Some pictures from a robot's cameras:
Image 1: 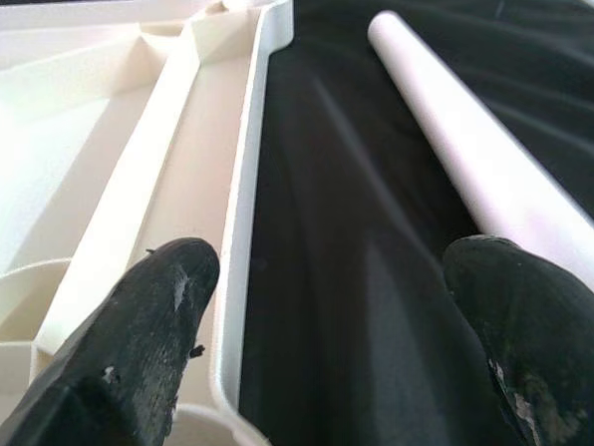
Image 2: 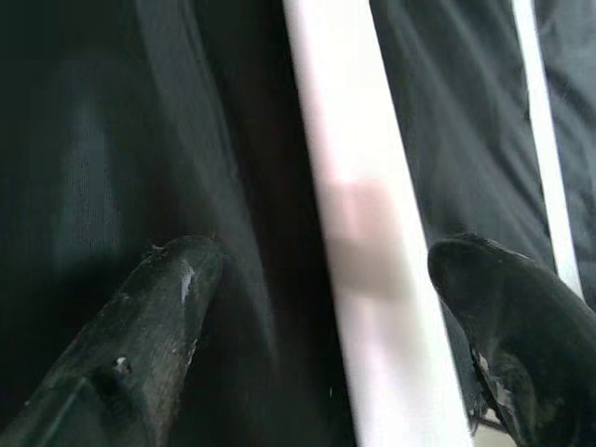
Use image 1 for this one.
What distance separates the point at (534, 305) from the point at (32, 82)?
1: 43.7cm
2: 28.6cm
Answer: 2: 28.6cm
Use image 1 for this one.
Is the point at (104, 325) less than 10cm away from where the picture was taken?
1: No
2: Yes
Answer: 2: Yes
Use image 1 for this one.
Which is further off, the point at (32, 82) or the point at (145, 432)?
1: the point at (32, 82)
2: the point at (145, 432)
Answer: 1: the point at (32, 82)
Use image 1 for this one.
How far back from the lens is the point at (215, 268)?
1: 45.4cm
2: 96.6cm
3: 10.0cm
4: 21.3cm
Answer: 3: 10.0cm
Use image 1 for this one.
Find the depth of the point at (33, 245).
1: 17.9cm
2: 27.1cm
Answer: 1: 17.9cm
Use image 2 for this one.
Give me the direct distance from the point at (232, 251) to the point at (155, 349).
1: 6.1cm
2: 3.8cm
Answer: 1: 6.1cm
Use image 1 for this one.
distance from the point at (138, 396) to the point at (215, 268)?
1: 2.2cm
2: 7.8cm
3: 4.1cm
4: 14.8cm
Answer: 3: 4.1cm
